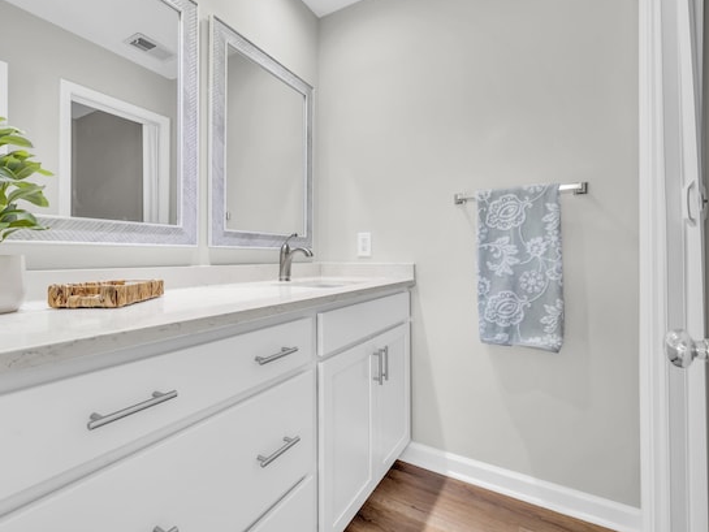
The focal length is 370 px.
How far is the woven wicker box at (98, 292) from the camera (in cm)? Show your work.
Edge pixels: (47, 297), (163, 291)
True size ~ 26.8 cm
Size in the image = sqrt((163 - 47)**2 + (297 - 291)**2) = 116 px
Depth = focal length * true size / size in the image = 370 * 26.8 / 116 = 85.5 cm
